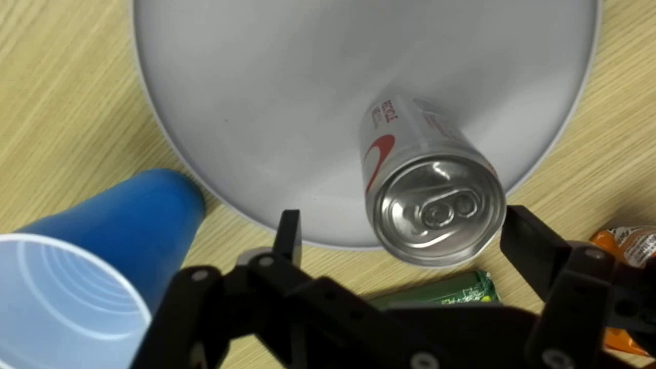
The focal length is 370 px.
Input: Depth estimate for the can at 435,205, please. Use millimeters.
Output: 148 millimeters.
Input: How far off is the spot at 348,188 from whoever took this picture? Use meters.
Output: 0.263 meters.
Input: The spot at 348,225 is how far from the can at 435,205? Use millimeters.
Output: 126 millimeters.
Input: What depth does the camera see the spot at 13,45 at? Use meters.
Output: 0.240 meters.
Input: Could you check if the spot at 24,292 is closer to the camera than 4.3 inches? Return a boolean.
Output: False
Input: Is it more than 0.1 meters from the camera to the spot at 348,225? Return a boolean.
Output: True
